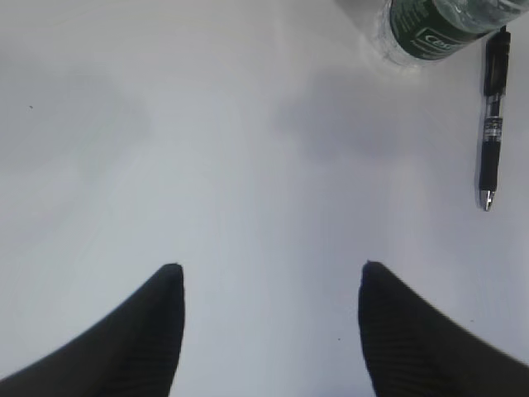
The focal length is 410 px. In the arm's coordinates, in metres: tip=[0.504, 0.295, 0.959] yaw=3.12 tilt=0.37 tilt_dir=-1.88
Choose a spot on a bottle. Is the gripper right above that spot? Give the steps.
Bottle: at (421, 32)
Spot straight below the gripper: (241, 225)
Gap right in the picture ≈ 0.111 m
Gap up in the picture ≈ 0.128 m
Picture right, in the arm's axes = (cos(yaw), sin(yaw)) = (cos(3.12), sin(3.12)) = (-1.000, 0.022)
Picture up, in the arm's axes = (-sin(yaw), cos(yaw)) = (-0.022, -1.000)
Move = gap right * picture right + gap up * picture up = 0.111 * (-1.000, 0.022) + 0.128 * (-0.022, -1.000) = (-0.114, -0.126) m
Goal = tip + move = (0.504, 0.295) + (-0.114, -0.126) = (0.390, 0.169) m
Distance to move = sqrt((-0.114)^2 + (-0.126)^2) = 0.170 m
Lined up (within 0.02 m)? 0.170 >= 0.02, so no
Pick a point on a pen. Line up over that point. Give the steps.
Pen: at (498, 45)
Spot straight below the gripper: (241, 225)
Gap right in the picture ≈ 0.198 m
Gap up in the picture ≈ 0.139 m
Picture right, in the arm's axes = (cos(yaw), sin(yaw)) = (cos(3.12), sin(3.12)) = (-1.000, 0.022)
Picture up, in the arm's axes = (-sin(yaw), cos(yaw)) = (-0.022, -1.000)
Move = gap right * picture right + gap up * picture up = 0.198 * (-1.000, 0.022) + 0.139 * (-0.022, -1.000) = (-0.201, -0.135) m
Goal = tip + move = (0.504, 0.295) + (-0.201, -0.135) = (0.303, 0.160) m
Distance to move = sqrt((-0.201)^2 + (-0.135)^2) = 0.242 m
Lined up before moving (within 0.02 m)? 0.242 >= 0.02, so no
